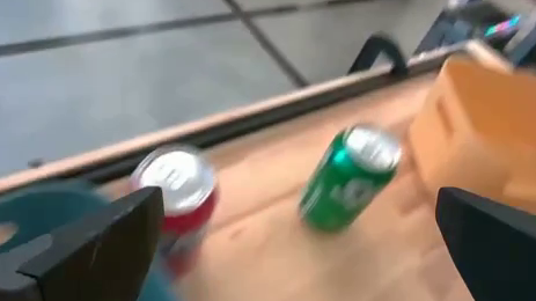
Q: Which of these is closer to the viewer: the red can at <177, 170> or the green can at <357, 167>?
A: It looks like the red can is nearer.
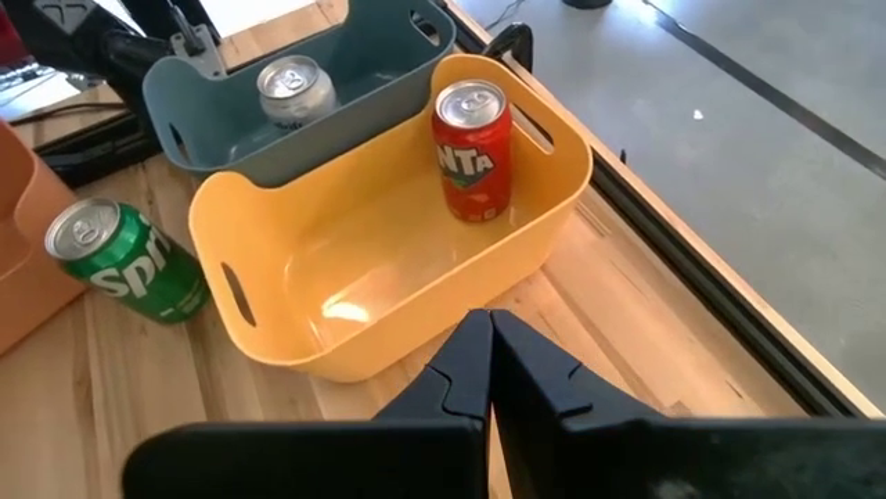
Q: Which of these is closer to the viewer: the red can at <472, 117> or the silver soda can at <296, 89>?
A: It looks like the red can is nearer.
